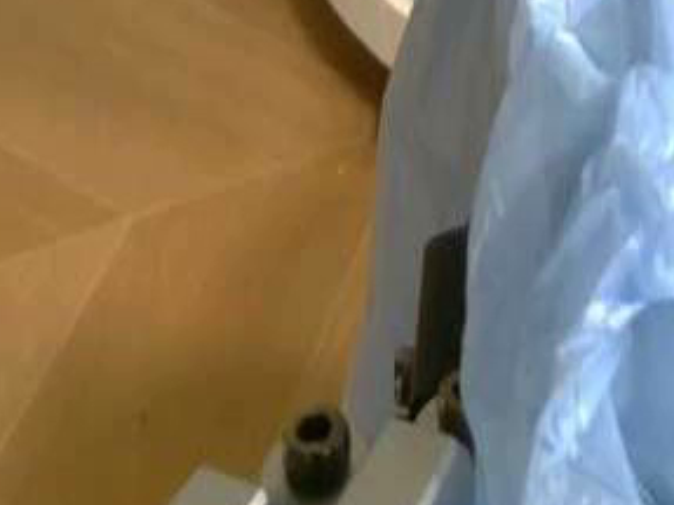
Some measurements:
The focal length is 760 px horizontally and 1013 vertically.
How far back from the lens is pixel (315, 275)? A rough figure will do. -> 0.52 metres.
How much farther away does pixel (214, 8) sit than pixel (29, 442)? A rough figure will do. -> 0.12 metres.
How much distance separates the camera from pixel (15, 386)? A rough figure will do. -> 0.50 metres.
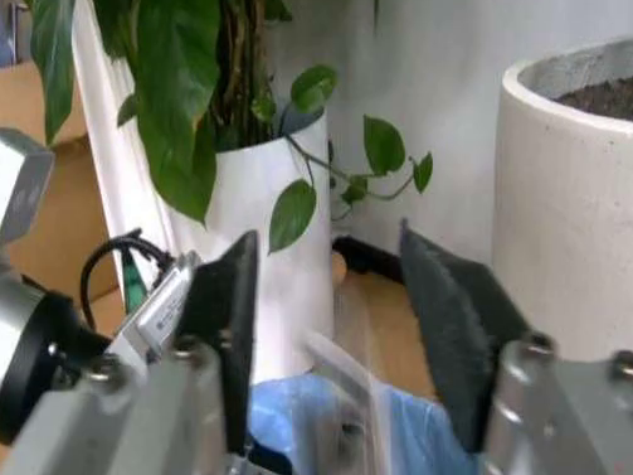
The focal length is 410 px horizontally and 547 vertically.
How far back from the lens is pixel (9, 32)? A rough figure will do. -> 1.20 metres.
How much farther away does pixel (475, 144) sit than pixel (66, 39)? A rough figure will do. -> 0.42 metres.
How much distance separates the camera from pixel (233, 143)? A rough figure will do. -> 0.77 metres.
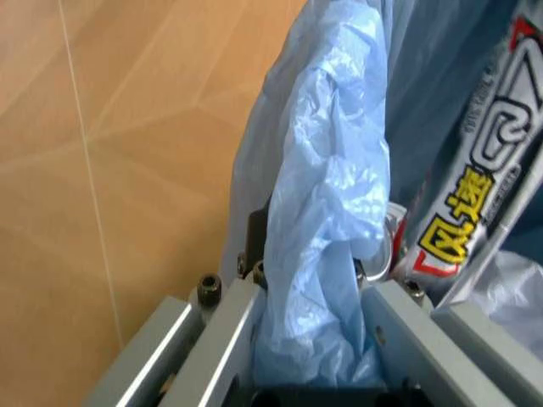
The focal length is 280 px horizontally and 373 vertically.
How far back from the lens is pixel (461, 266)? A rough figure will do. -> 0.13 metres.
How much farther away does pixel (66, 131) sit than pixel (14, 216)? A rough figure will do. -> 0.06 metres.
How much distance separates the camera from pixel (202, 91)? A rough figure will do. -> 0.57 metres.
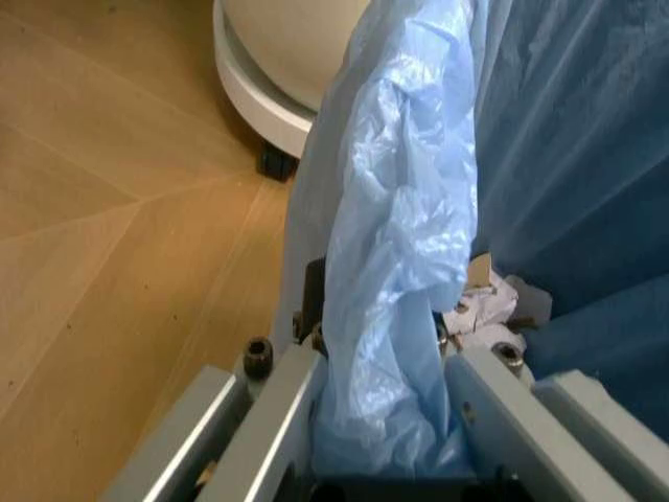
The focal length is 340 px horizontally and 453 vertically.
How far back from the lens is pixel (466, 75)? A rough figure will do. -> 0.10 metres.
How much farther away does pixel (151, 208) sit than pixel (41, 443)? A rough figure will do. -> 0.13 metres.
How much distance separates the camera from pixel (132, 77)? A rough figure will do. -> 0.58 metres.
